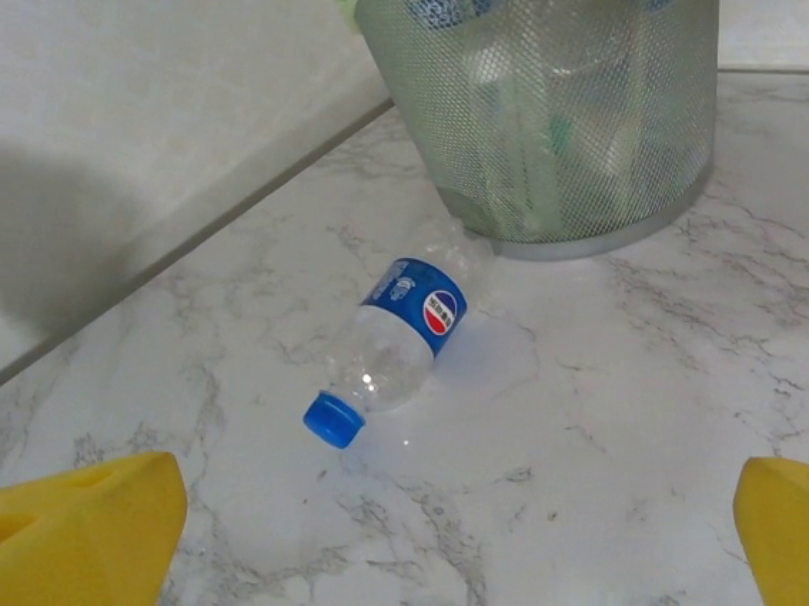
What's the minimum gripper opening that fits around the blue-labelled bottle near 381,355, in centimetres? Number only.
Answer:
5.3
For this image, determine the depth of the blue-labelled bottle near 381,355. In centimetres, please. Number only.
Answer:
31.9
